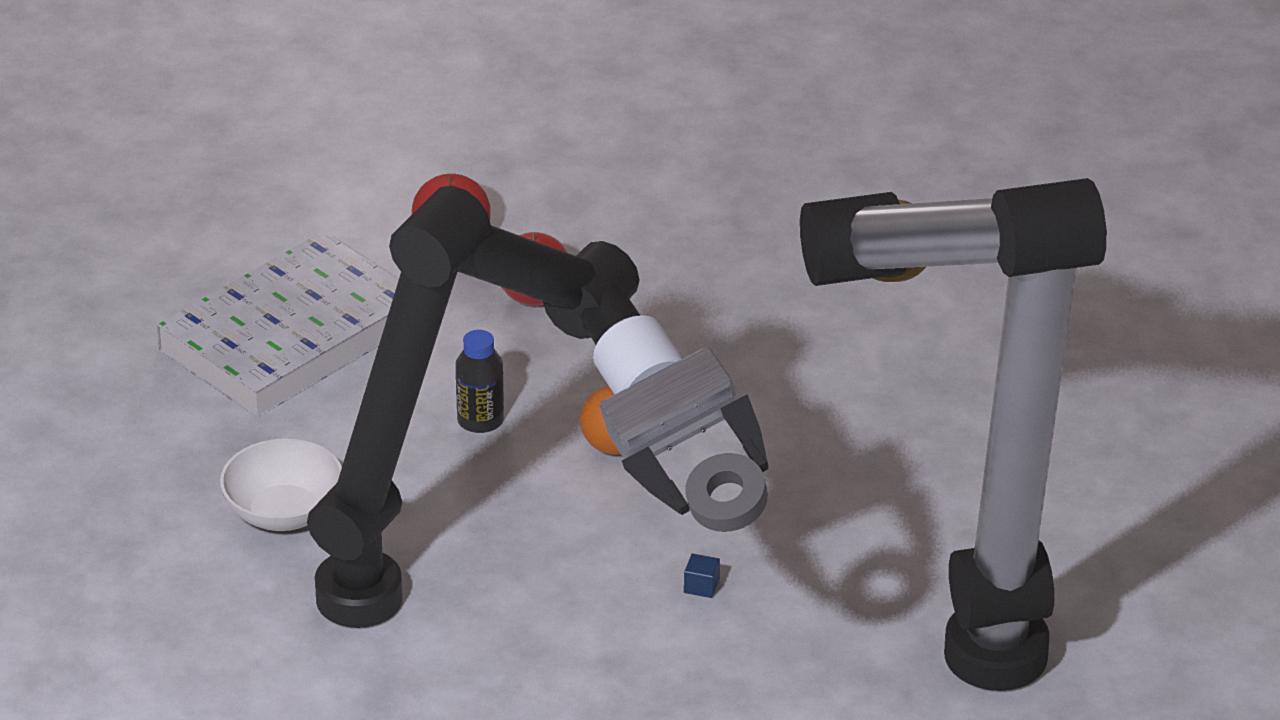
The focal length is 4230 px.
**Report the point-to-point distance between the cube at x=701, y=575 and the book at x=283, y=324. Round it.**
About 56cm

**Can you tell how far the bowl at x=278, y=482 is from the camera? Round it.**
About 412cm

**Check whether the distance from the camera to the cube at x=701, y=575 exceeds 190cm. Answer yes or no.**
Yes

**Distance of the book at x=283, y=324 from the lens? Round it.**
About 426cm

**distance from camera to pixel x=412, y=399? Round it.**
About 378cm

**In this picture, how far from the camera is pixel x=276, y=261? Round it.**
About 435cm

